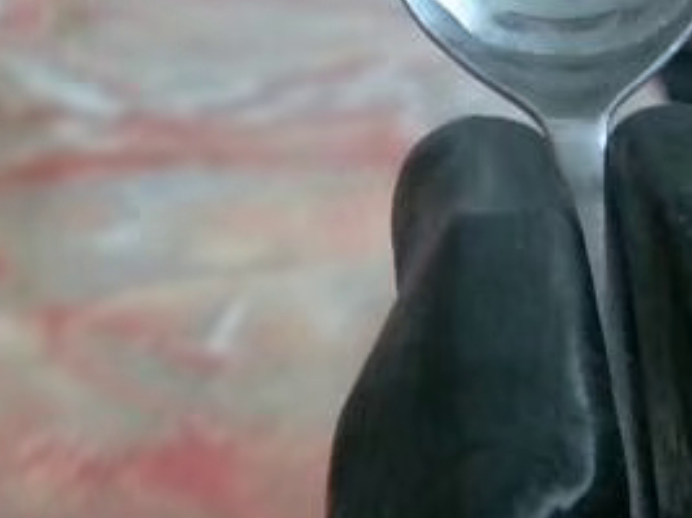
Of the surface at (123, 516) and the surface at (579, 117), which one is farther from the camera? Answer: surface at (123, 516)
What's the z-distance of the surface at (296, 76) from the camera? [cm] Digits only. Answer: 54.9
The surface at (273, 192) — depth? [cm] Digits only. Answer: 42.5
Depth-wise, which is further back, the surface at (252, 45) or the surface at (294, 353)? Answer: surface at (252, 45)
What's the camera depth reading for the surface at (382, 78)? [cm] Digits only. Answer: 55.7
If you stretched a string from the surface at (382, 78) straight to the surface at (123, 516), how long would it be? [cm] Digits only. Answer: 34.4
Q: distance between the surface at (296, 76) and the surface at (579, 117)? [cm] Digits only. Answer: 45.3
